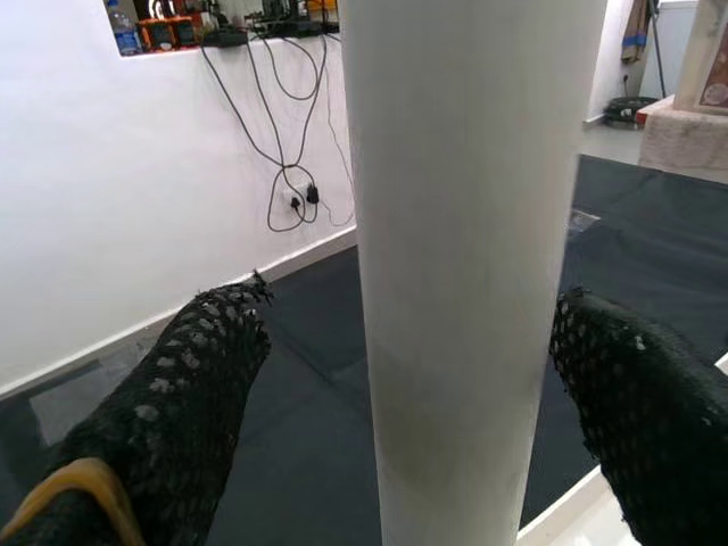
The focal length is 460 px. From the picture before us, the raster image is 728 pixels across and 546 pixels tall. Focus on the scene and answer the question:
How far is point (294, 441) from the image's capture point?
27.6 cm

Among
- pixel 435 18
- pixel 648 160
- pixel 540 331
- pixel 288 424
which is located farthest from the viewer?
pixel 648 160

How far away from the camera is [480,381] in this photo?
0.251ft

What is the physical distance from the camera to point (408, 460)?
0.302ft

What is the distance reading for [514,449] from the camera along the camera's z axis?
91 mm

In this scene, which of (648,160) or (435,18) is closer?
(435,18)

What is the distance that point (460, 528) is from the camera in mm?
98

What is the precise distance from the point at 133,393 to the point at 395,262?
4.1 centimetres

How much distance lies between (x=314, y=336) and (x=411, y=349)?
290mm

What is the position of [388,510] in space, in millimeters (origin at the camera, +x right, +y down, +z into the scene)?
(6, 58, 110)

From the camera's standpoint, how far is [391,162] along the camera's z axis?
0.213ft

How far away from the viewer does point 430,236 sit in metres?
0.07

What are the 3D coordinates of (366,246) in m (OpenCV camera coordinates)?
(0.000, -0.004, 0.076)

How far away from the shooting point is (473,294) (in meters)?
0.07

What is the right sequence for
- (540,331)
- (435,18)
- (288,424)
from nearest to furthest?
1. (435,18)
2. (540,331)
3. (288,424)

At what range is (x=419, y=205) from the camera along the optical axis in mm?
63

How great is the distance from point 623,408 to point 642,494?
12mm

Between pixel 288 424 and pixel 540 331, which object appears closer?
pixel 540 331

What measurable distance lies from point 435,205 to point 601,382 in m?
0.04

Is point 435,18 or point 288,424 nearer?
point 435,18

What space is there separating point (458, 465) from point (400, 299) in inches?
1.46

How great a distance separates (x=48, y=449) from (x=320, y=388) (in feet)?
0.58

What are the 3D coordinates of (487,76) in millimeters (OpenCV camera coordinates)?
(16, -24, 58)
